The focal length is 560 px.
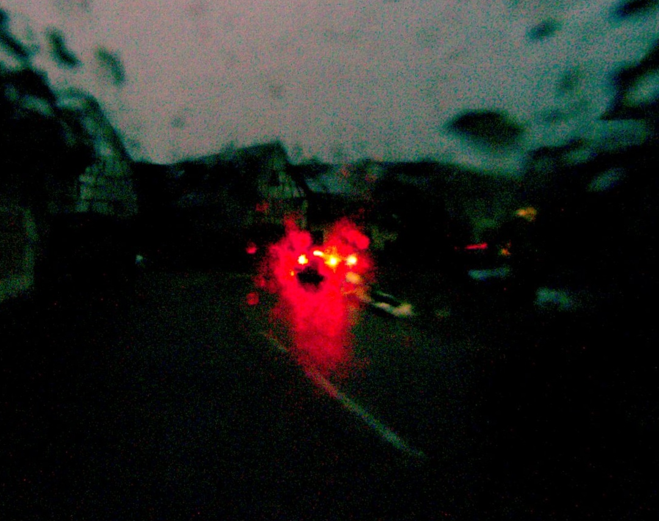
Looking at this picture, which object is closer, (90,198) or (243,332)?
(243,332)

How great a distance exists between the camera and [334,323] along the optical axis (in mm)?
13094

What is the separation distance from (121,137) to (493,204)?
128 feet

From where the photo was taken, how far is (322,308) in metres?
16.4

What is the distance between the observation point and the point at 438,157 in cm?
6968

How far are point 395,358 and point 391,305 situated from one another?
711 centimetres

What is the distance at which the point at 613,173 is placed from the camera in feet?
122

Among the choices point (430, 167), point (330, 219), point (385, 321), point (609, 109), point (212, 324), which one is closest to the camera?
point (212, 324)

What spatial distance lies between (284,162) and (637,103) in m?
19.7

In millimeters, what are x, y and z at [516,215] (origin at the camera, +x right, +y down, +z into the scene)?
(8213, -2135, 30114)

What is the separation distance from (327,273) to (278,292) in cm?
614

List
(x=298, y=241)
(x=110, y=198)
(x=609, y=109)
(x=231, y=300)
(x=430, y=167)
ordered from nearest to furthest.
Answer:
1. (x=231, y=300)
2. (x=609, y=109)
3. (x=110, y=198)
4. (x=298, y=241)
5. (x=430, y=167)

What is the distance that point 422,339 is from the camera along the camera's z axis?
11.1 m

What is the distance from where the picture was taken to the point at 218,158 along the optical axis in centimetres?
4325

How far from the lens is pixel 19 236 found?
13523 millimetres

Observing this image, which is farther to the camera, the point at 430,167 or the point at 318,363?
the point at 430,167

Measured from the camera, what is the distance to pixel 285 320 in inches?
522

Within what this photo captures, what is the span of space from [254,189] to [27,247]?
24474mm

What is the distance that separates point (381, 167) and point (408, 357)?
5667 centimetres

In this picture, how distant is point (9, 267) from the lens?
12.9 meters

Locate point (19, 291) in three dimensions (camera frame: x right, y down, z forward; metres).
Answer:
(-8.28, 0.84, 13.44)

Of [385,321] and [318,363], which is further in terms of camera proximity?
[385,321]

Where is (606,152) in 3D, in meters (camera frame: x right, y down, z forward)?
(14.92, -6.19, 38.04)
